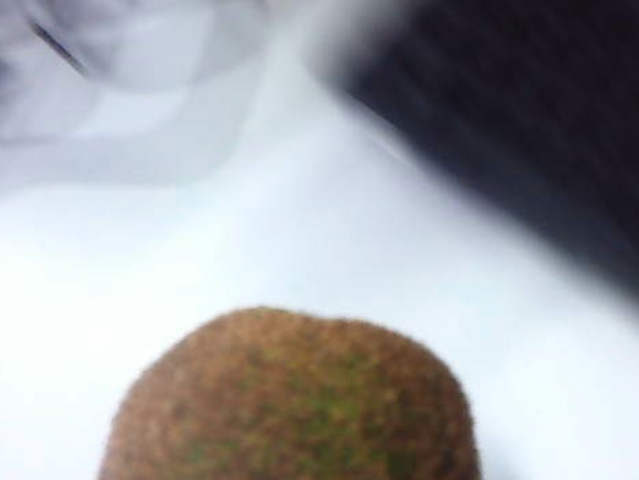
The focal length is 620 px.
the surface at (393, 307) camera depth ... 268mm
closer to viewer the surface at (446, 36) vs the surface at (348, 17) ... The surface at (446, 36)
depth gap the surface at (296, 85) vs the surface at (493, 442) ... 44mm
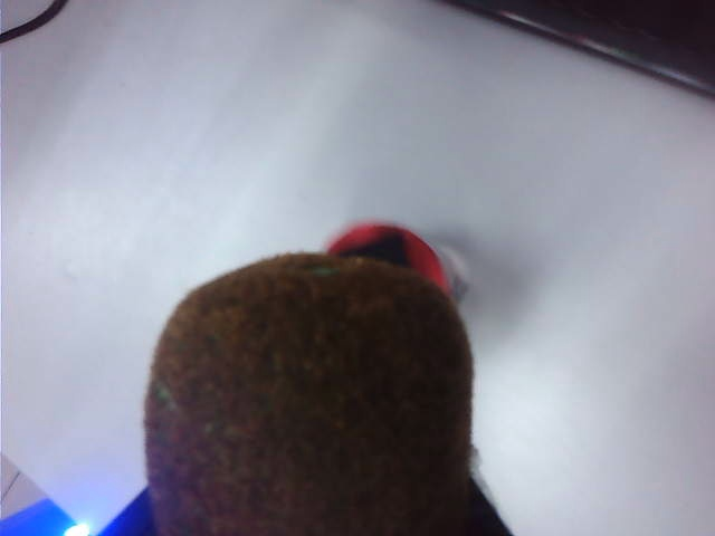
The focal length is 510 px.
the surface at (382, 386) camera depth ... 69mm
